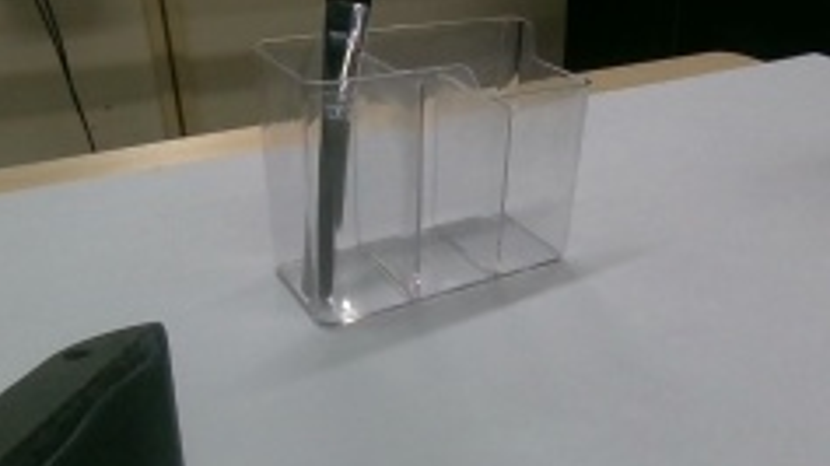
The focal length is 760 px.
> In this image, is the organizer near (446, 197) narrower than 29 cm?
Yes
